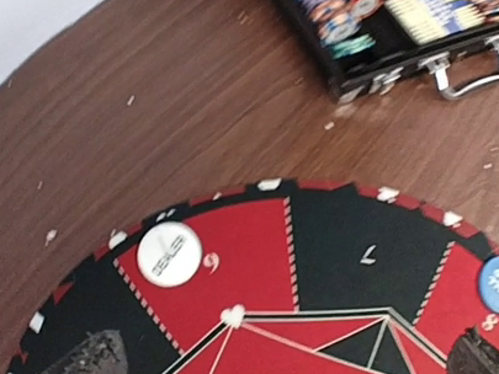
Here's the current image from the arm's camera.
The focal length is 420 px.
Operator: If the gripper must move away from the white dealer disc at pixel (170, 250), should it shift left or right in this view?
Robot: right
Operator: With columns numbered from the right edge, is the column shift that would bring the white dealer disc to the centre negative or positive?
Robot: negative
